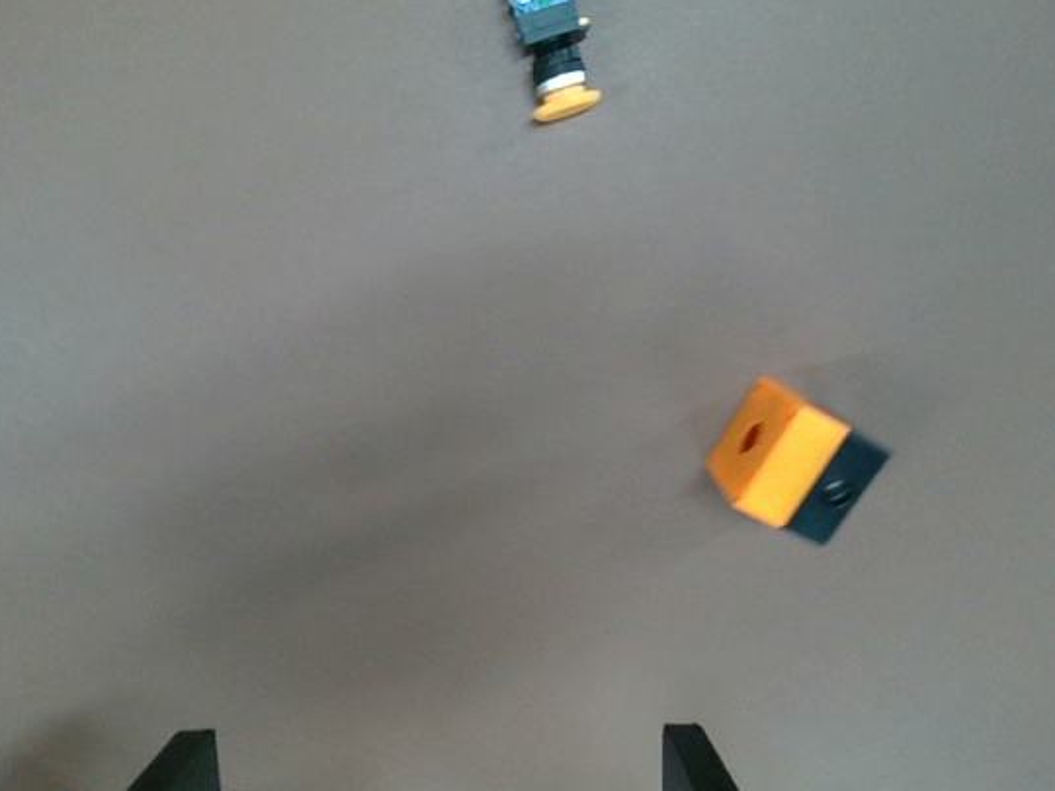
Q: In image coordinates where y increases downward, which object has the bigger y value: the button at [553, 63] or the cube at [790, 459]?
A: the cube
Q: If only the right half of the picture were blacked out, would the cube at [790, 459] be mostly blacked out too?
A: yes
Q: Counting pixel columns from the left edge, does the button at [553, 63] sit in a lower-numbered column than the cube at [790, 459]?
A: yes
